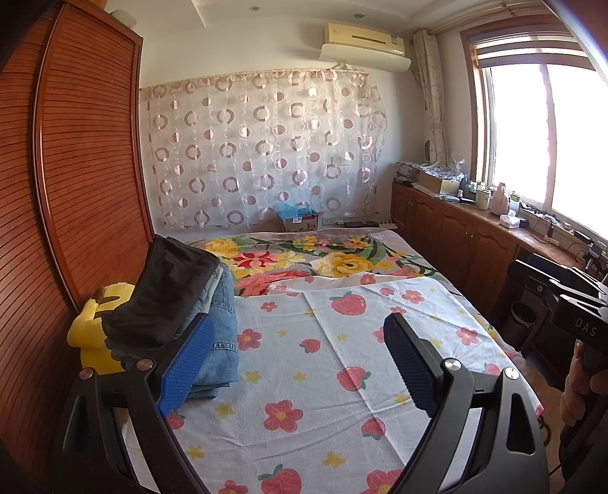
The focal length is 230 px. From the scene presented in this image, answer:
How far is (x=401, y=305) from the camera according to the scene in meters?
0.46

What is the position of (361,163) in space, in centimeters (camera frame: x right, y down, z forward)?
(59.6, -88.2, 203.8)

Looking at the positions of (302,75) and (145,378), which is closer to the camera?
(145,378)

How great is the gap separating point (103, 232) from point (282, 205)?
1.59 metres

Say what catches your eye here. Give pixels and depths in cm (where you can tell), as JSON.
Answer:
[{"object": "yellow plush toy", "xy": [95, 322]}, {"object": "strawberry-and-flower sheet", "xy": [304, 380], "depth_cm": 31.2}]

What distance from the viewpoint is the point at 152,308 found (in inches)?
11.15

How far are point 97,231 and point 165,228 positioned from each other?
1.46m

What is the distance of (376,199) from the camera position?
87.30 inches

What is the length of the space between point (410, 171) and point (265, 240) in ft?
4.99

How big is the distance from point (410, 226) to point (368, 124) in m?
1.04

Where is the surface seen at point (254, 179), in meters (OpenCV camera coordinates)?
(-0.389, -0.686, 1.986)

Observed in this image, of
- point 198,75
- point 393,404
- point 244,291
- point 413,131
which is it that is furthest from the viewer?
point 413,131

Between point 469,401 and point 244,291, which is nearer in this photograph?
point 469,401

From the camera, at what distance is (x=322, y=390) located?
295mm

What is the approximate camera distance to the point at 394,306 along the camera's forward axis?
1.501 feet

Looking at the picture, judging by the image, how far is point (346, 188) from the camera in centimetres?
212.6

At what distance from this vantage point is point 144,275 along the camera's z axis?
330 mm

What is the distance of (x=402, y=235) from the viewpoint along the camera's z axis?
2130 millimetres
